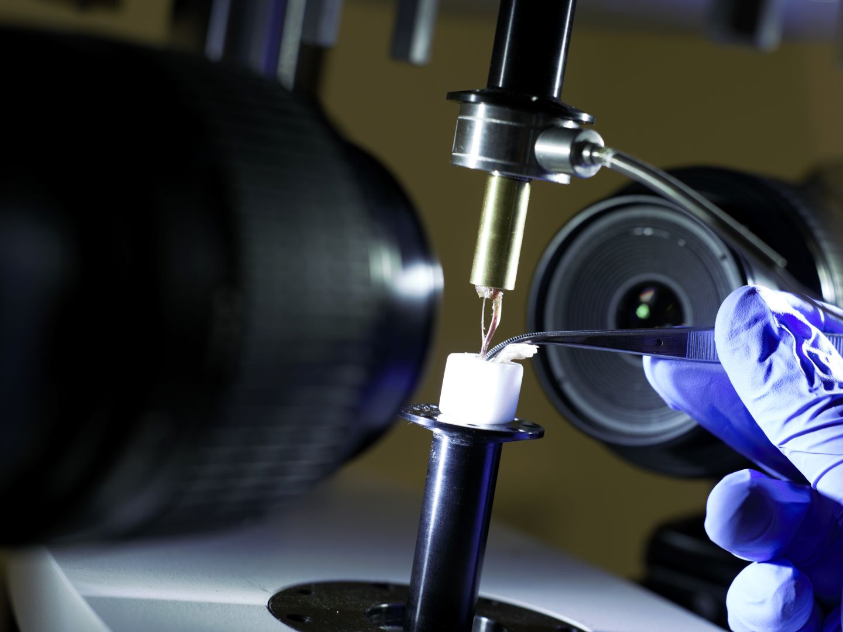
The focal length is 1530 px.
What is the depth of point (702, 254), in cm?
43.0
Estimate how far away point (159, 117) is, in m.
0.24
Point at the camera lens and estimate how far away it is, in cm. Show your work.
Location: (647, 292)
Edge pixels: (589, 434), (717, 171)
Size in pixels = sqrt((717 - 589)**2 + (434 - 171)**2) = 292 px
Physical size ~ 8.4 cm
Depth = focal length * physical size / size in pixels = 1530 * 8.4 / 292 = 44.0 cm
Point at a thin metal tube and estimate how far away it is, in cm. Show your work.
Location: (702, 213)
Edge pixels: (606, 147), (811, 291)
Size in pixels = sqrt((811 - 606)**2 + (291 - 147)**2) = 251 px
Physical size ~ 5.4 cm
Depth = focal length * physical size / size in pixels = 1530 * 5.4 / 251 = 32.9 cm
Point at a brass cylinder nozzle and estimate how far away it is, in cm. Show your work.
Location: (500, 233)
Edge pixels: (490, 287), (510, 178)
Size in pixels = sqrt((510 - 490)**2 + (287 - 178)**2) = 111 px
Physical size ~ 2.6 cm
Depth = focal length * physical size / size in pixels = 1530 * 2.6 / 111 = 35.8 cm
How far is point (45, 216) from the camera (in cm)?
23.6
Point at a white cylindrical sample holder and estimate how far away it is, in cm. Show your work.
Location: (480, 389)
Edge pixels: (441, 387), (518, 391)
Size in pixels = sqrt((518 - 441)**2 + (391 - 387)**2) = 77 px
Physical size ~ 1.9 cm
Depth = focal length * physical size / size in pixels = 1530 * 1.9 / 77 = 37.8 cm
